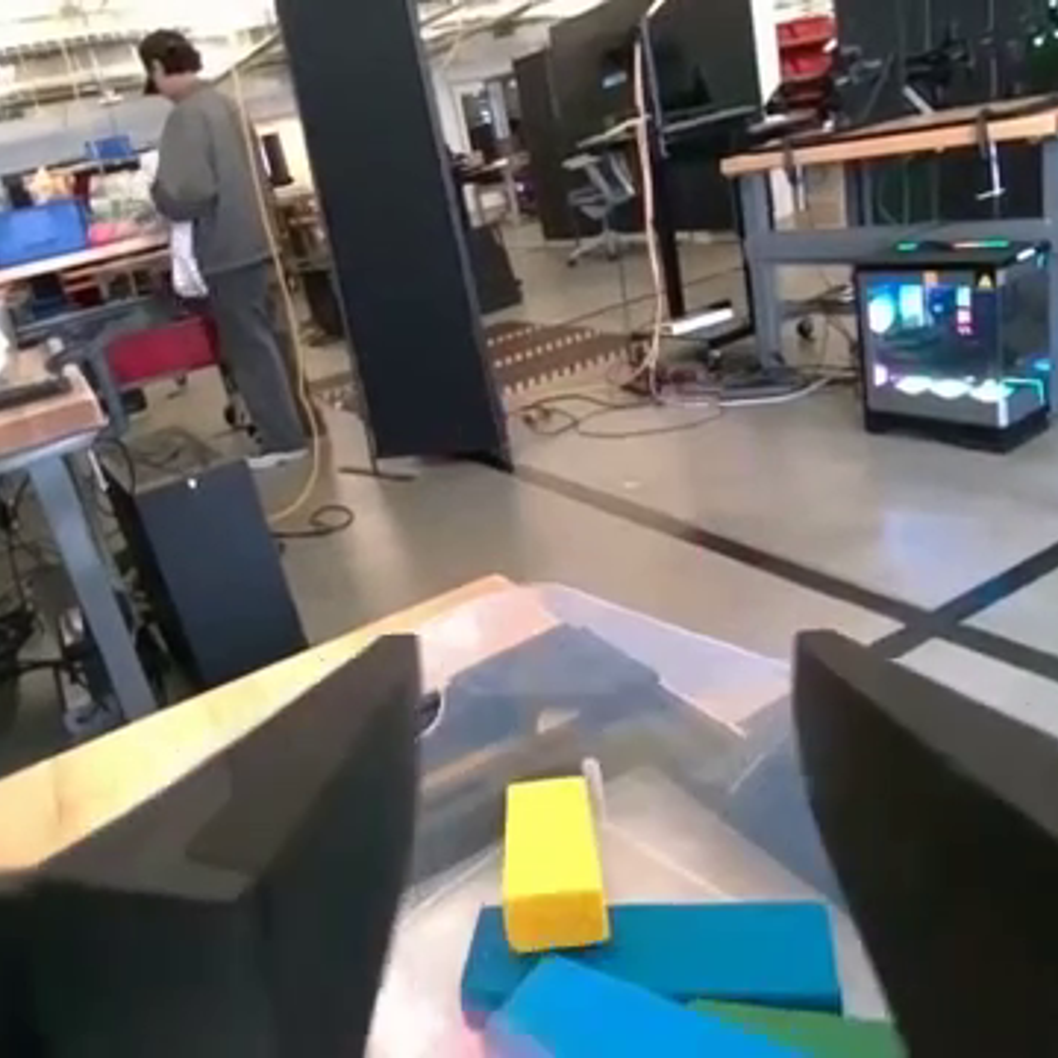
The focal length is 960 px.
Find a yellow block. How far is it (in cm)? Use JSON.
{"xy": [551, 847], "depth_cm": 25.9}
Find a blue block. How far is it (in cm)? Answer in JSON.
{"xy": [739, 953], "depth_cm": 22.3}
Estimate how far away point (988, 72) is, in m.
2.726
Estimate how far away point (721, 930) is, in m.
0.231
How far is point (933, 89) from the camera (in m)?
2.856
